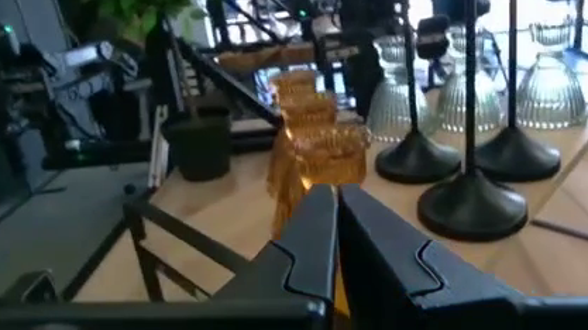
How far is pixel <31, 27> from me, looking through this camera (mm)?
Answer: 2890
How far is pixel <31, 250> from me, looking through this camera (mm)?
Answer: 2316
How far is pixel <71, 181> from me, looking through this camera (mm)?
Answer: 3110
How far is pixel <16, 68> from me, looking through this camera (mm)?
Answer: 756
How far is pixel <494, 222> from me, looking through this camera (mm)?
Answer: 275
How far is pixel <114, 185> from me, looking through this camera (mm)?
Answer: 2932
